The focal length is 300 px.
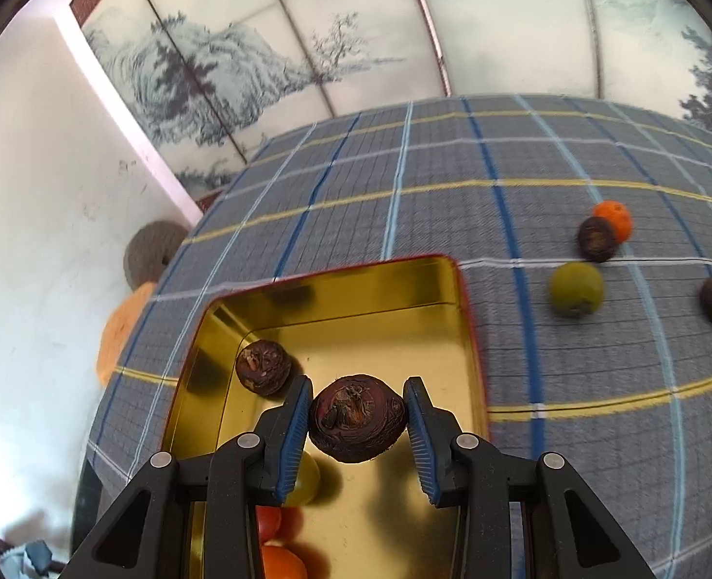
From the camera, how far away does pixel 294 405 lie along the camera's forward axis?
93 mm

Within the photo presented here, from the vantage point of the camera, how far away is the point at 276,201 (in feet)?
1.21

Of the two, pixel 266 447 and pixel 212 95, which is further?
pixel 212 95

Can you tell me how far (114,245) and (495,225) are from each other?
1.60 meters

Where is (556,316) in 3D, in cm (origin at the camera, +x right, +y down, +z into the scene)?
(12.7, 1.5, 15.7)

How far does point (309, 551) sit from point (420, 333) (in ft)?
0.49

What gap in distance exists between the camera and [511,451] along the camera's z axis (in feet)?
0.40

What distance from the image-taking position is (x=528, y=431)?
0.407ft

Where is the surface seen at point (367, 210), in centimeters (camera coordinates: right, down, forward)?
(1.1, -7.8, 28.8)

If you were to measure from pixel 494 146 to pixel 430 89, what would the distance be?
609mm

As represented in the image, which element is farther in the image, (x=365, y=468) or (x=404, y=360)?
(x=404, y=360)

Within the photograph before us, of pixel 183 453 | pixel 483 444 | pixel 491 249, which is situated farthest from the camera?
pixel 491 249

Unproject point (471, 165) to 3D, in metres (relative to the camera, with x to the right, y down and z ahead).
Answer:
(0.124, -0.136, 0.287)

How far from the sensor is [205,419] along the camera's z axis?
0.563 feet

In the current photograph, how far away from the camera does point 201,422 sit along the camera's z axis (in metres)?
0.17

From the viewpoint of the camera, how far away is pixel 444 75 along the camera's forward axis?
2.162ft

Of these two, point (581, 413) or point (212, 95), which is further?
point (212, 95)

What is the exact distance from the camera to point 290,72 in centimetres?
88.3

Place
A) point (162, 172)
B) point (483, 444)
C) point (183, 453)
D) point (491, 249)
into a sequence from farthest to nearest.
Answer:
point (162, 172)
point (491, 249)
point (183, 453)
point (483, 444)

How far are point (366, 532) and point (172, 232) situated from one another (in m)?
1.64

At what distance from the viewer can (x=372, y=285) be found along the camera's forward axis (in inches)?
7.05

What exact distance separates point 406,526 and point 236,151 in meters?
1.45

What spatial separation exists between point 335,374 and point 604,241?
21.1 cm
